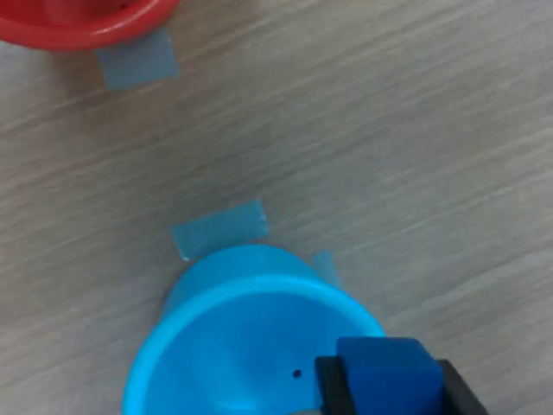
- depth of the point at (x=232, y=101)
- Around 9.4 inches.
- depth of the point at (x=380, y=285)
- Around 10.5 inches.
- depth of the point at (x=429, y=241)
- Around 10.5 inches.
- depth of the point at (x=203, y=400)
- Around 9.8 inches.
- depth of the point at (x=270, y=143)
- Around 9.6 inches.
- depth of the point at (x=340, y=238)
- Around 10.2 inches.
